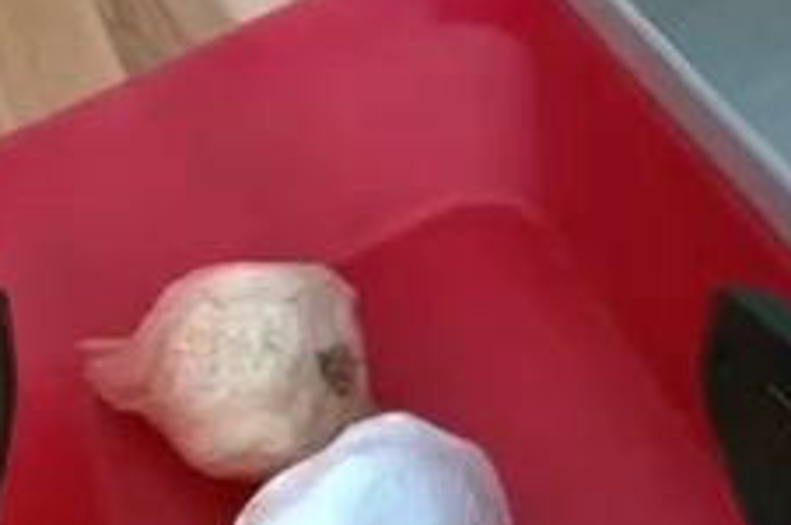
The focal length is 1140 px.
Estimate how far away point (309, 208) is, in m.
0.242
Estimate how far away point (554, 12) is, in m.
0.195
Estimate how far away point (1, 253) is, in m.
0.221
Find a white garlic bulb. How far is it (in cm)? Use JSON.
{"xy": [236, 369], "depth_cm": 19.9}
